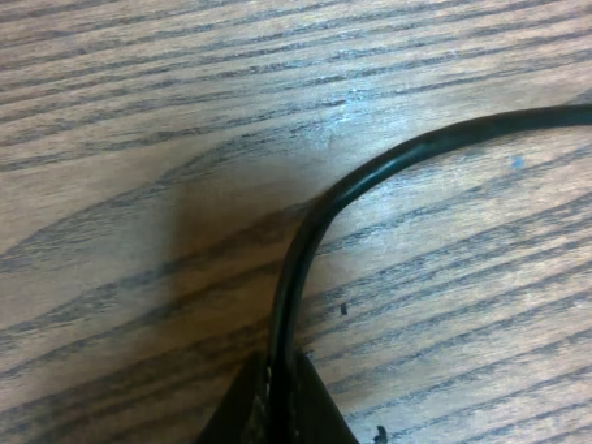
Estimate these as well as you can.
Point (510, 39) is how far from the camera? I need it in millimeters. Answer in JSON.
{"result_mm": 99}

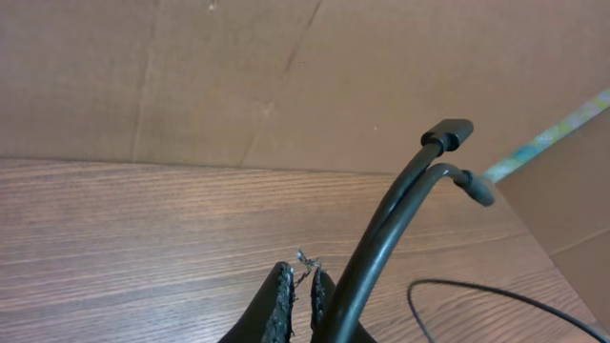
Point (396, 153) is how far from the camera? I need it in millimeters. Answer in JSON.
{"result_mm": 588}

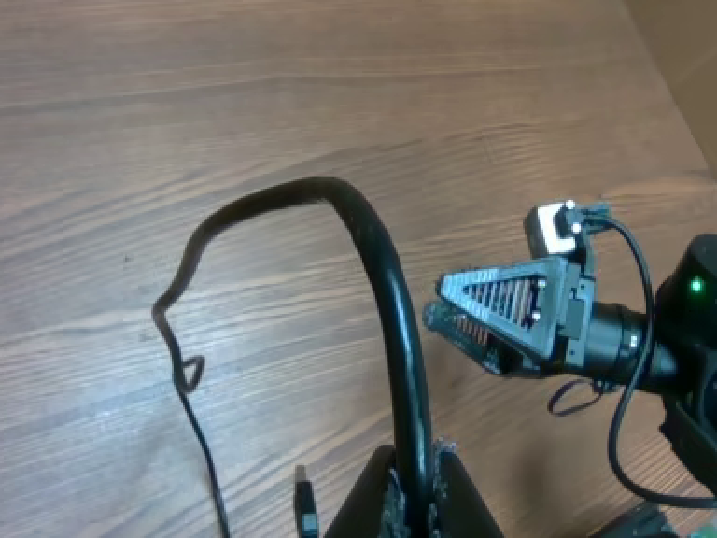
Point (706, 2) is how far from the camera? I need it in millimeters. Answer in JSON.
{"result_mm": 863}

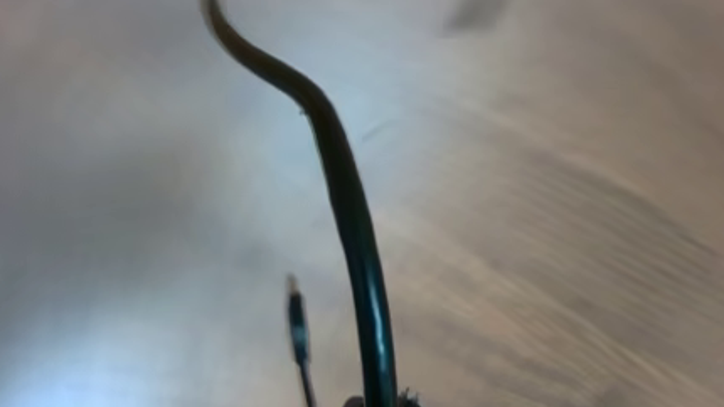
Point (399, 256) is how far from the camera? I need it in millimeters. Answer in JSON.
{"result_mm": 416}

